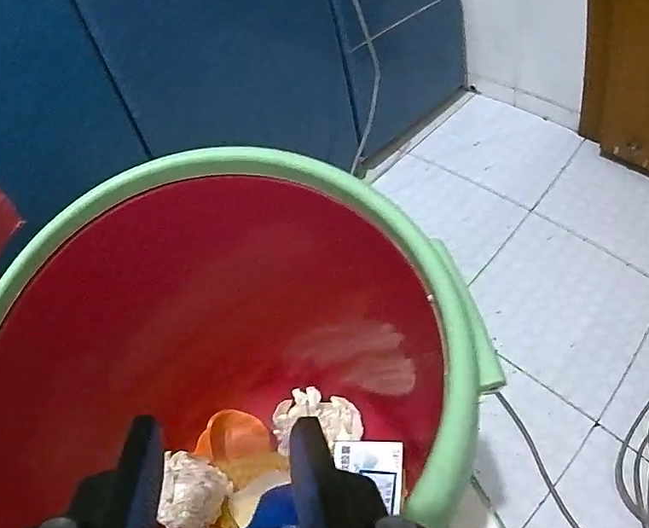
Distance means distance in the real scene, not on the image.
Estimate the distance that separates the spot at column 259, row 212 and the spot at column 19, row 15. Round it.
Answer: 42 cm
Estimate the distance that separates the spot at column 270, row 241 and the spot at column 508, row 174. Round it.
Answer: 83 cm
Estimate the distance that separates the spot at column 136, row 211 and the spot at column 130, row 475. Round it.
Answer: 21 cm
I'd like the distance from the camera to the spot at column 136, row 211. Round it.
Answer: 28 cm
